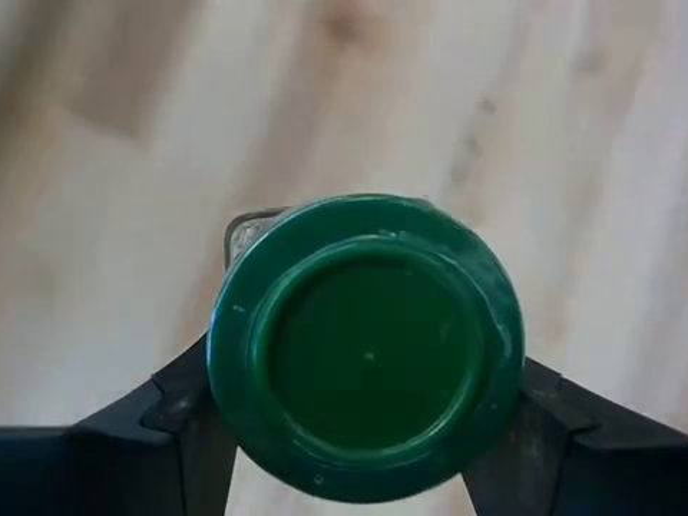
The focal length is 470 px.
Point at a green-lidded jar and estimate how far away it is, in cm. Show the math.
Pixel: (366, 334)
Endpoints: (208, 349), (522, 349)
Span in the image = 522 - 208 = 314 px
Real span ≈ 4.8 cm
Depth = focal length · real span / span in the image = 470 · 4.8 / 314 = 7.2 cm
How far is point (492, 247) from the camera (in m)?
0.270
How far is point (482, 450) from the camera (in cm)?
7.1
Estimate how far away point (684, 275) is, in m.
0.283
